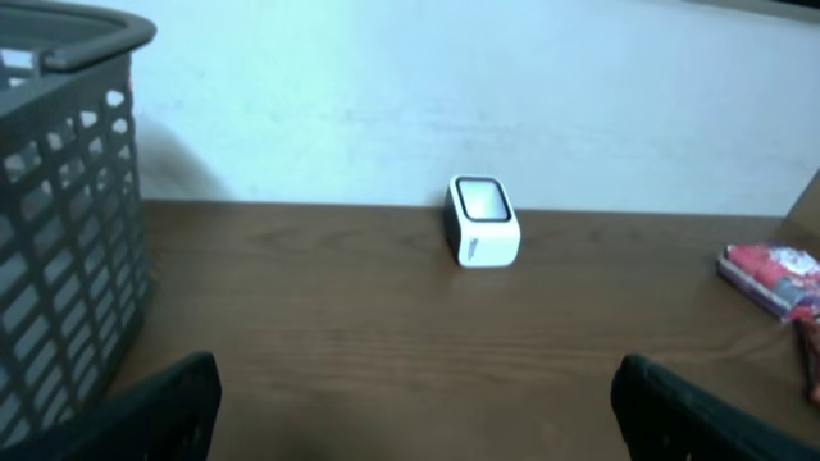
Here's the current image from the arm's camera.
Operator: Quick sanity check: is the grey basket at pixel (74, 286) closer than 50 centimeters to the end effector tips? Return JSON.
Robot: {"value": true}
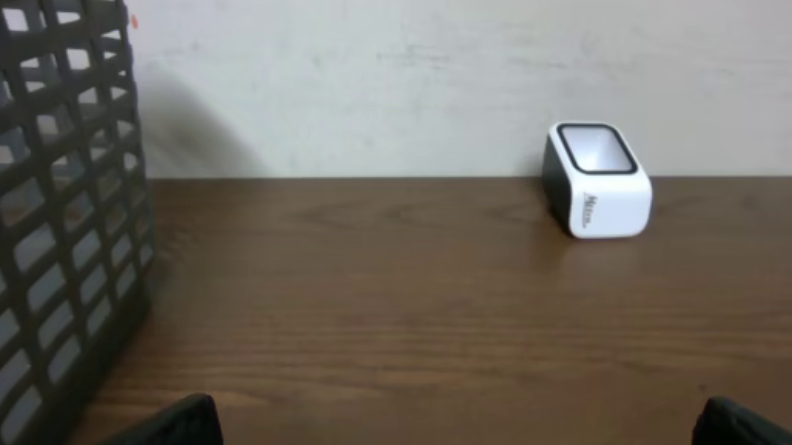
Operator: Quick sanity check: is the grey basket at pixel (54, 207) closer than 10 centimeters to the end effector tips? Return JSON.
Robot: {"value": false}
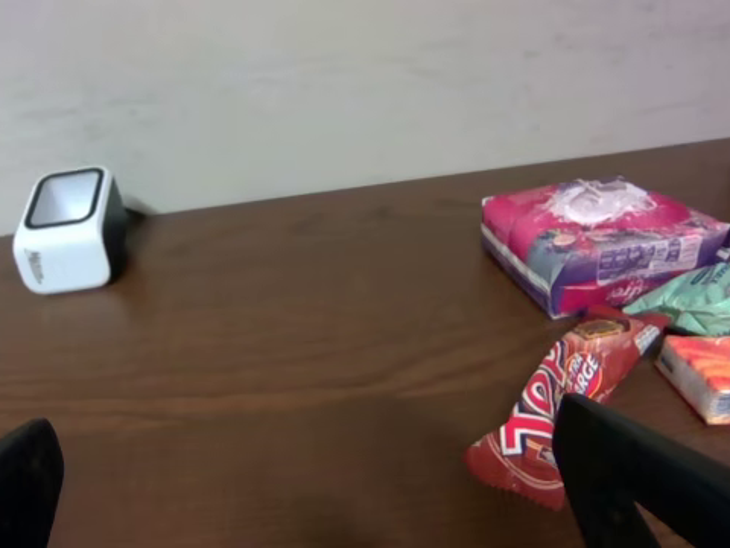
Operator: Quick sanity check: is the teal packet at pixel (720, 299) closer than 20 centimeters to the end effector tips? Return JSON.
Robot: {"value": false}
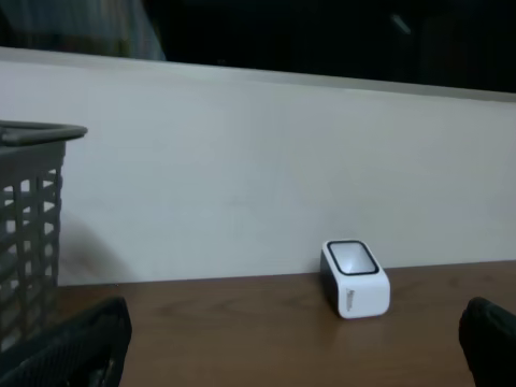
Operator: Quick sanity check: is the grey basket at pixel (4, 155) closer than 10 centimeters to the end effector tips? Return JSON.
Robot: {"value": false}
